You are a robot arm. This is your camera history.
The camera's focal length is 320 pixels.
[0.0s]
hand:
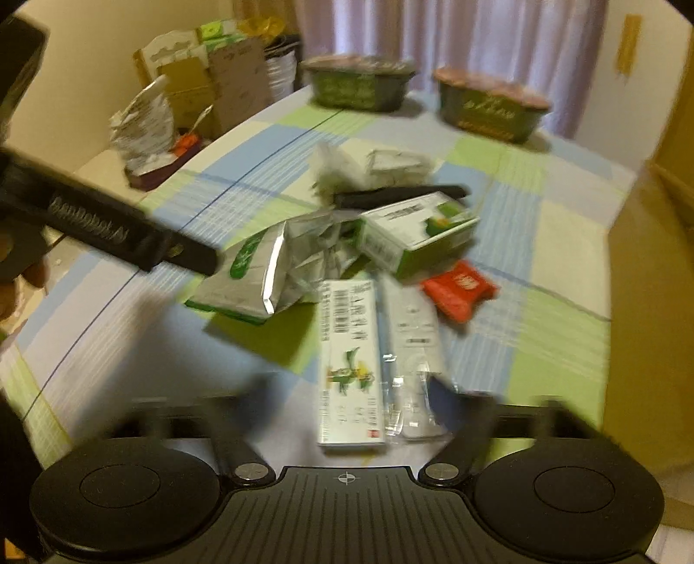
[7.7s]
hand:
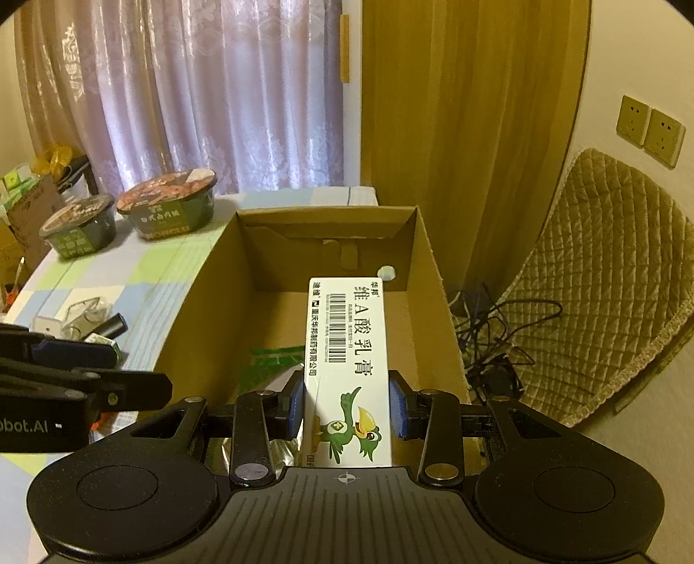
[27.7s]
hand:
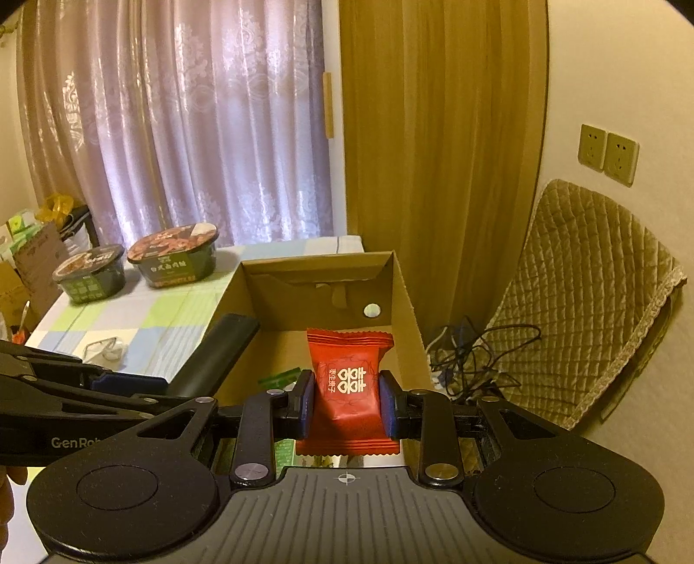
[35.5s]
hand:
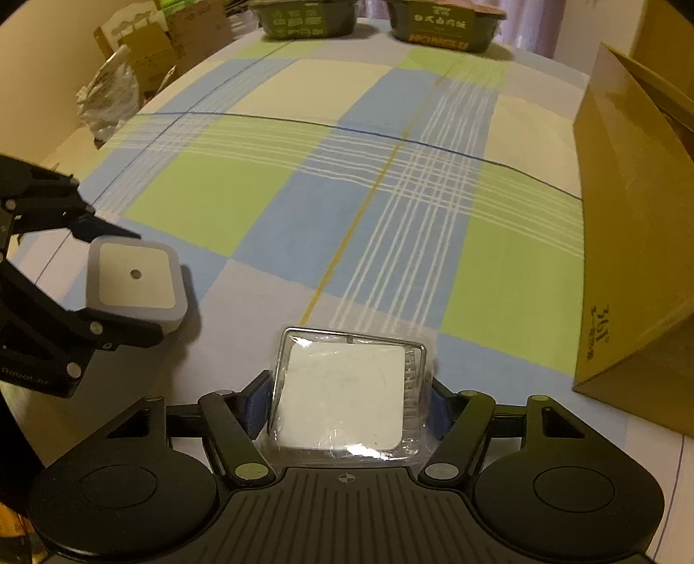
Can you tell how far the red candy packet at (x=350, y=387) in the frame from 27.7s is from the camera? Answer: Its depth is about 13.1 cm.
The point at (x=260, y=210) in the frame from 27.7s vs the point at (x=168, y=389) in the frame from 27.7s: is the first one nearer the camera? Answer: nope
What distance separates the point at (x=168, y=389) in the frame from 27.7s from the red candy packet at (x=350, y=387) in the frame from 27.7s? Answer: Estimated: 12.7 cm.
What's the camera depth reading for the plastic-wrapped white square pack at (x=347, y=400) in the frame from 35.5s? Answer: That's 11.9 cm.
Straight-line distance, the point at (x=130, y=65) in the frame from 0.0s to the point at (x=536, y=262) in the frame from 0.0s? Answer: It's about 172.5 cm.
